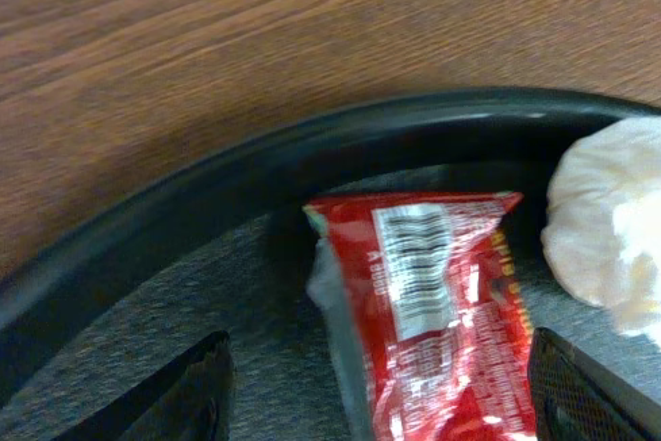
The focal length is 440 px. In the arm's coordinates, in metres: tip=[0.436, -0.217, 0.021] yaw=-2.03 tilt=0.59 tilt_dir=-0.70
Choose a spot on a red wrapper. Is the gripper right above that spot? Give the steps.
Red wrapper: pixel (415, 245)
Spot straight below the gripper: (377, 347)
Error right in the picture: about 0.009 m
Error up in the picture: about 0.024 m
Picture right, in the arm's axes = (cos(yaw), sin(yaw)) = (cos(-2.03), sin(-2.03)) = (-0.443, -0.896)
Picture up, in the arm's axes = (-sin(yaw), cos(yaw)) = (0.896, -0.443)
Move = error right * picture right + error up * picture up = 0.009 * (-0.443, -0.896) + 0.024 * (0.896, -0.443) = (0.018, -0.019) m
Goal = tip + move = (0.436, -0.217) + (0.018, -0.019) = (0.454, -0.236) m
Distance to move = sqrt(0.018^2 + (-0.019)^2) = 0.026 m
Lined up (within 0.02 m)? 0.026 >= 0.02, so no
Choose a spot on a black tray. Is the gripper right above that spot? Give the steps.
Black tray: pixel (208, 238)
Spot straight below the gripper: (377, 347)
Error right in the picture: about -0.041 m
Error up in the picture: about 0.024 m
Picture right, in the arm's axes = (cos(yaw), sin(yaw)) = (cos(-2.03), sin(-2.03)) = (-0.443, -0.896)
Picture up, in the arm's axes = (-sin(yaw), cos(yaw)) = (0.896, -0.443)
Move = error right * picture right + error up * picture up = -0.041 * (-0.443, -0.896) + 0.024 * (0.896, -0.443) = (0.040, 0.026) m
Goal = tip + move = (0.436, -0.217) + (0.040, 0.026) = (0.476, -0.191) m
Distance to move = sqrt(0.040^2 + 0.026^2) = 0.048 m
Lined up (within 0.02 m)? 0.048 >= 0.02, so no
